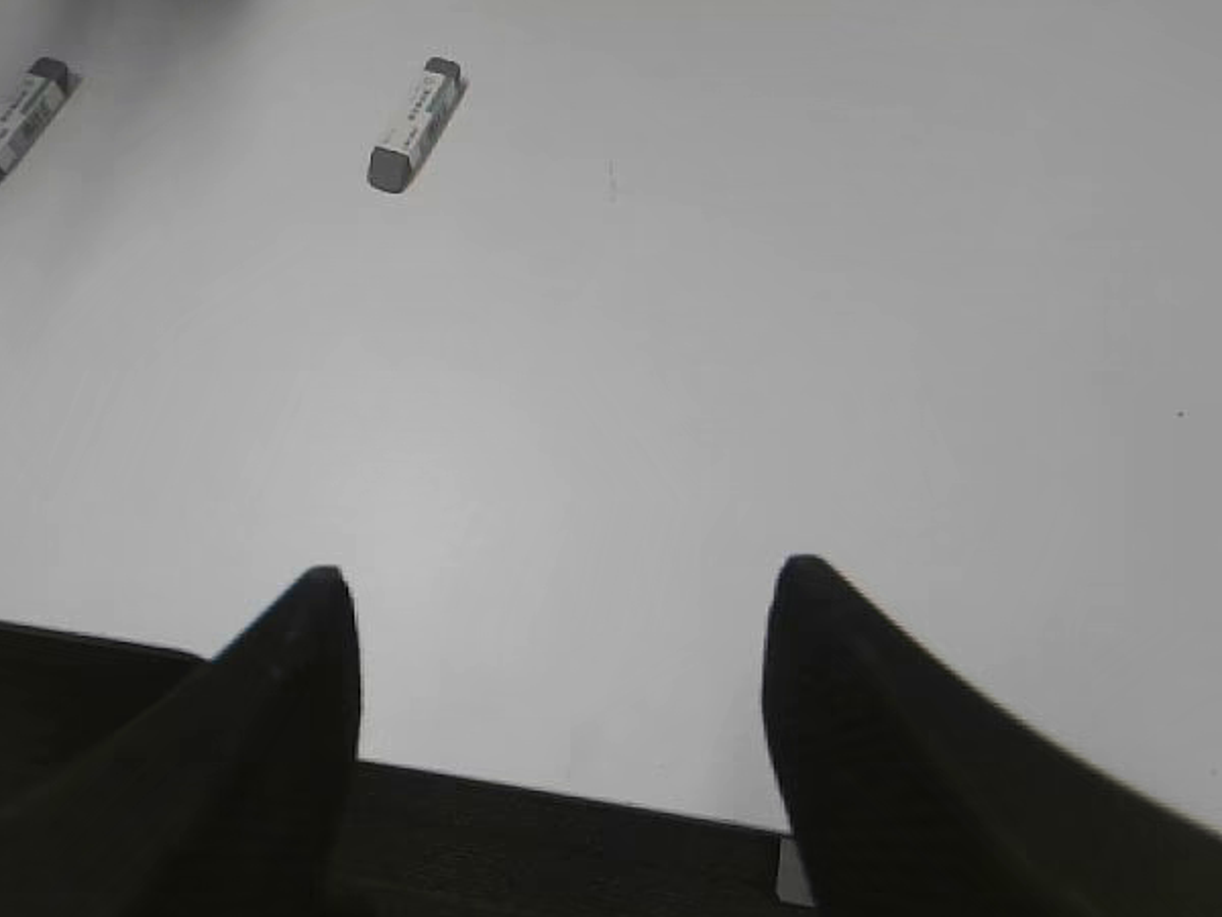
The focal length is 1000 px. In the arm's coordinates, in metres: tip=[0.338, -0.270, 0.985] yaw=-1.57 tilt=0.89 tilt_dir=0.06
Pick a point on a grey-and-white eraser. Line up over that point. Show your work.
Grey-and-white eraser: at (410, 141)
Going straight down, the gripper lands at: (604, 816)
Error right in the picture ≈ -0.072 m
Error up in the picture ≈ 0.256 m
Picture right, in the arm's axes = (cos(yaw), sin(yaw)) = (cos(-1.57), sin(-1.57)) = (0.001, -1.000)
Picture up, in the arm's axes = (-sin(yaw), cos(yaw)) = (1.000, 0.001)
Move = error right · picture right + error up · picture up = -0.072 · (0.001, -1.000) + 0.256 · (1.000, 0.001) = (0.256, 0.072) m
Goal = tip + move = (0.338, -0.270) + (0.256, 0.072) = (0.594, -0.198) m
Length of the move = √(0.256² + 0.072²) = 0.266 m
Lined up before the move (within 0.02 m)? 0.266 ≥ 0.02, so no
